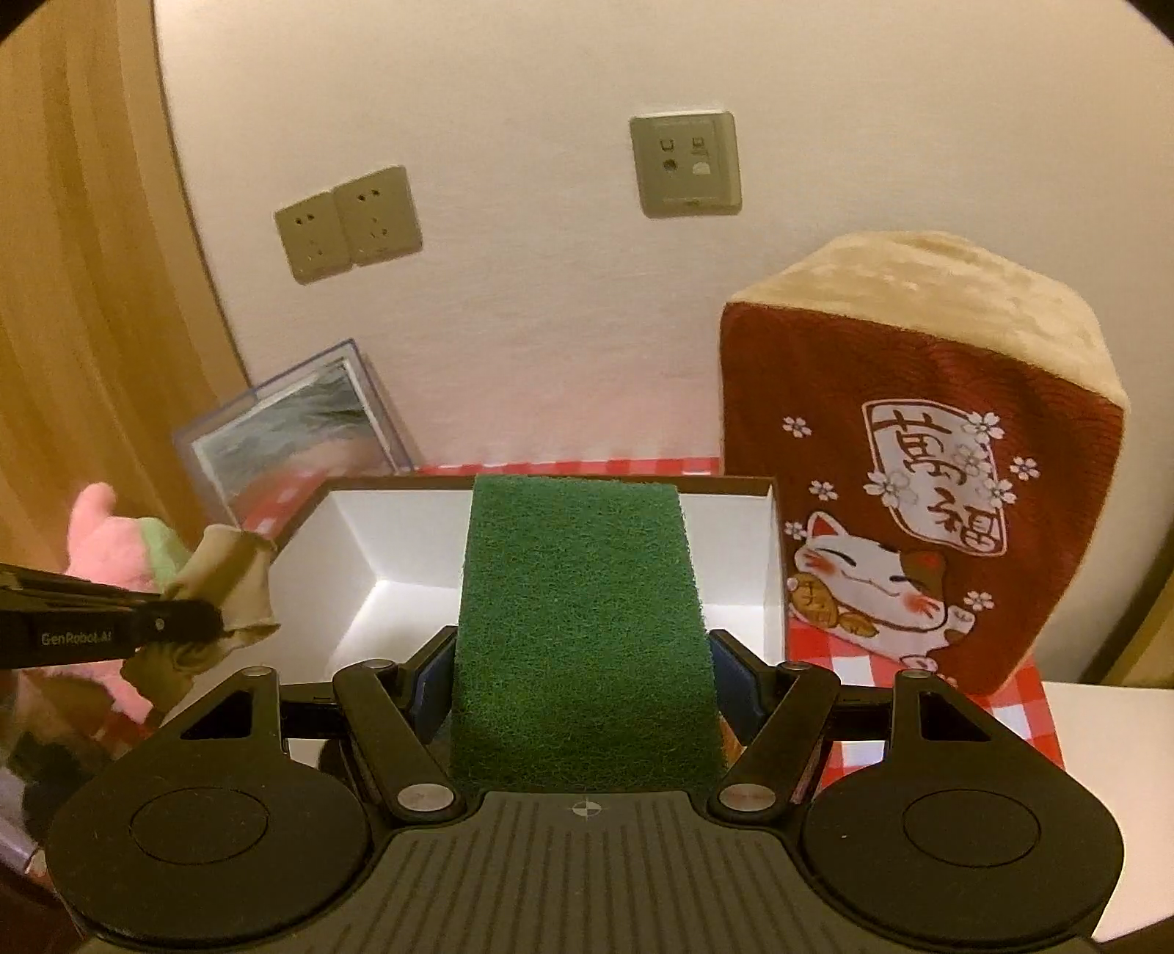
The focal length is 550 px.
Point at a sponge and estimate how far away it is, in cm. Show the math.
Pixel: (585, 671)
Endpoints: (457, 633), (705, 635)
Apparent span = sqrt((705 - 457)^2 + (635 - 633)^2) = 248 px
Actual span: about 5.7 cm
Depth = focal length * actual span / apparent span = 550 * 5.7 / 248 = 12.6 cm
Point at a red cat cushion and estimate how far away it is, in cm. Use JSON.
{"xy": [927, 395], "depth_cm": 22.0}
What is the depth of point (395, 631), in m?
0.428
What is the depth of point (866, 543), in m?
0.291
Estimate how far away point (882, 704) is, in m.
0.081
